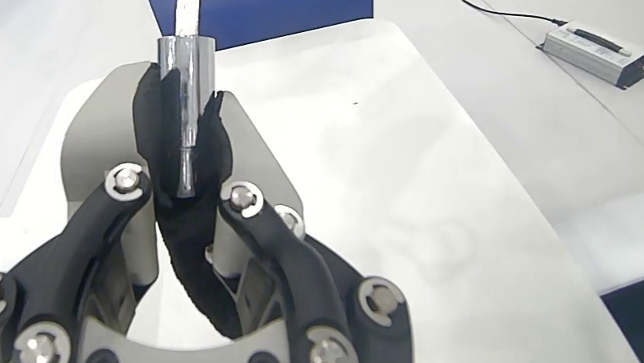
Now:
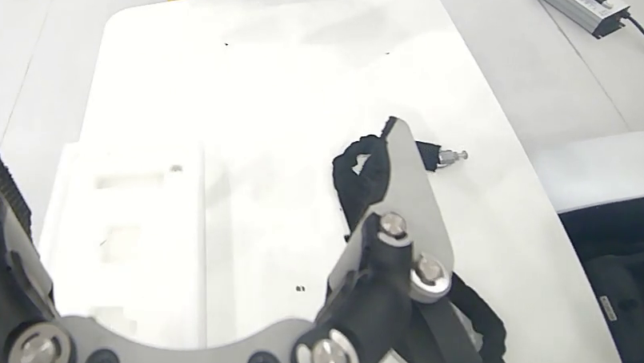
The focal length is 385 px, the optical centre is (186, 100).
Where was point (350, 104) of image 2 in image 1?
[312, 161]
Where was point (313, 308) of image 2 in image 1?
out of view
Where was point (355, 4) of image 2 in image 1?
[320, 56]
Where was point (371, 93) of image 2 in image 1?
[337, 147]
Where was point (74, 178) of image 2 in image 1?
out of view
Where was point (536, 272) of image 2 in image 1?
out of view
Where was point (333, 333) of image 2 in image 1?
on the gripper
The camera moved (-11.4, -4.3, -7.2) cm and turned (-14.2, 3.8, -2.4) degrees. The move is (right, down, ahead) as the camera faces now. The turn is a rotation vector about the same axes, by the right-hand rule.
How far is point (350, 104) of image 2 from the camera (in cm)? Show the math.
Match in image 1: (312, 161)
Lens distortion: small
Without the rotation = (312, 161) rotated by (14.2, -3.8, 2.4) degrees = (283, 69)
Parallax in x = 283 - 350 = -67 px
Pixels from centre = 283 - 186 = 97 px
Depth = (focal length * move right - pixels from centre * move ahead) / parallax = (385 * (-11.4) - 97 * (-7.2)) / (-67) = (-4389 - (-698.4)) / (-67) = -3690.6 / (-67) = 55.1 cm
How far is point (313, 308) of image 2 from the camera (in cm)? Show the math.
Match in image 1: out of view, so can't triangulate
Depth by eye ~ 40.2 cm
